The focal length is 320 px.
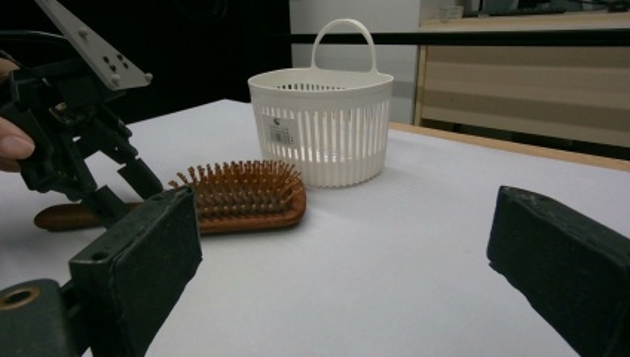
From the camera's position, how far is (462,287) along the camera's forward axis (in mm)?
203

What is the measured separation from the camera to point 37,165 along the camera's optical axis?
0.731 ft

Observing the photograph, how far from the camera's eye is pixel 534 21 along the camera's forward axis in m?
1.136

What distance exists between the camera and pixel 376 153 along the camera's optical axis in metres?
0.333

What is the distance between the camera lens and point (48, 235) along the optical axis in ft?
0.910

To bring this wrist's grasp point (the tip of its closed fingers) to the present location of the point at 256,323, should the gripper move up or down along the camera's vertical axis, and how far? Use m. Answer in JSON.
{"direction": "down", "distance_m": 0.078}

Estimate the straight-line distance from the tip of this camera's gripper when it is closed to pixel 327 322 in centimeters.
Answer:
10.6

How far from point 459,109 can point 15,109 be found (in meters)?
1.471

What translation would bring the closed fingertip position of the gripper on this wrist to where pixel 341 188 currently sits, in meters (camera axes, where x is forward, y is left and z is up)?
(0.219, -0.018, -0.004)

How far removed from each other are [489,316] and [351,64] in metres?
1.556

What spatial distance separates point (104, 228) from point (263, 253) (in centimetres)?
13.3

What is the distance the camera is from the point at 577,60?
109.3 centimetres

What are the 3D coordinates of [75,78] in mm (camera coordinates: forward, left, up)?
(235, 176, 73)

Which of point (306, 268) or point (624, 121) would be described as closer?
point (306, 268)

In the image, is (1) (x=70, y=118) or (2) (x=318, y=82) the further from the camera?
(2) (x=318, y=82)

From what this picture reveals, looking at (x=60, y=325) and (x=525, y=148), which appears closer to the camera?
(x=60, y=325)

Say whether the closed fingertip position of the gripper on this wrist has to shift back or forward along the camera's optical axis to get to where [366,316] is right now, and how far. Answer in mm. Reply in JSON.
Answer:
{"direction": "forward", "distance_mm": 75}

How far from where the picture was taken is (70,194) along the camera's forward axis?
0.238m

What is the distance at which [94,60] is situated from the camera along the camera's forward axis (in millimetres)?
231

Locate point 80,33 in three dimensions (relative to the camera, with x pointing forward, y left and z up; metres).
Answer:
(0.230, 0.167, 0.104)

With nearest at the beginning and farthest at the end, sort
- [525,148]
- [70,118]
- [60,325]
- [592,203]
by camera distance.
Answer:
[60,325] < [70,118] < [592,203] < [525,148]

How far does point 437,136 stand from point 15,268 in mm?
523

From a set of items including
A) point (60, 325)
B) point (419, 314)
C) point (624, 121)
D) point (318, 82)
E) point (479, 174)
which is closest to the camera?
point (60, 325)

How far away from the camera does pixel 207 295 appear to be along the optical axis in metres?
0.208

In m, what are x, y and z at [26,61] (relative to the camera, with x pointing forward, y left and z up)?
(1.050, 0.943, 0.380)

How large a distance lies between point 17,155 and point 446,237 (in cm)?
31.2

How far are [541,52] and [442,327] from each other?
1.327 meters
